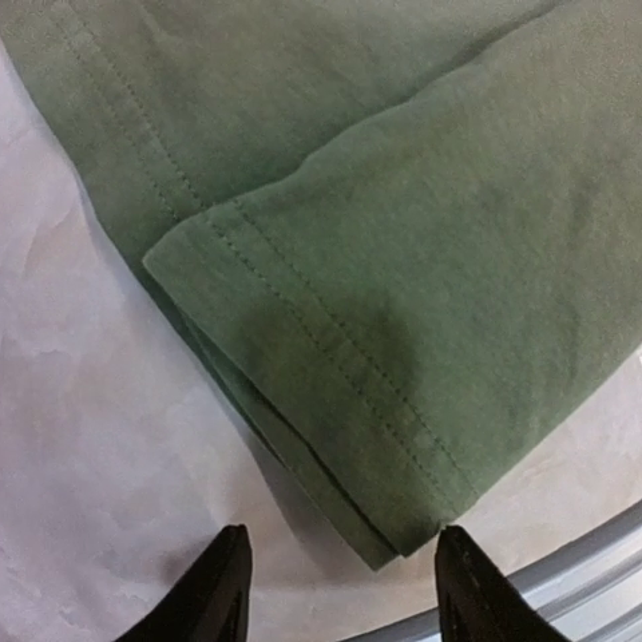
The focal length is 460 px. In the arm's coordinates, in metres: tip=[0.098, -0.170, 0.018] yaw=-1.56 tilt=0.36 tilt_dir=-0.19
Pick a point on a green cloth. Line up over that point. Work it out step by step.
Green cloth: pixel (415, 217)
Where the gripper would land: (339, 524)
Gap right in the image ≈ 0.017 m
Gap up in the image ≈ 0.074 m
Image right, in the arm's axes = (cos(yaw), sin(yaw)) = (cos(-1.56), sin(-1.56)) = (0.011, -1.000)
Image up, in the arm's axes = (-sin(yaw), cos(yaw)) = (1.000, 0.011)
Move = gap right · image right + gap up · image up = 0.017 · (0.011, -1.000) + 0.074 · (1.000, 0.011) = (0.074, -0.016) m
Goal = tip + move = (0.098, -0.170) + (0.074, -0.016) = (0.172, -0.186) m
Length of the move = √(0.074² + (-0.016)²) = 0.076 m
Lined up to begin with (within 0.02 m)? 0.076 ≥ 0.02, so no
